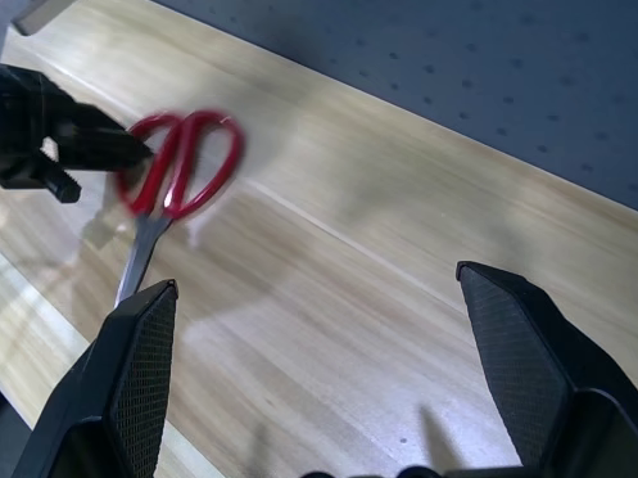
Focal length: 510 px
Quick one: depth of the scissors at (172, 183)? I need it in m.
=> roughly 0.320 m
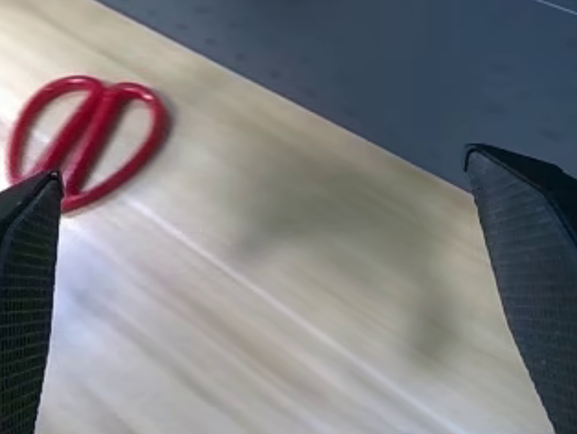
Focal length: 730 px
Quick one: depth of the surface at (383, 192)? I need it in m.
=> roughly 0.364 m
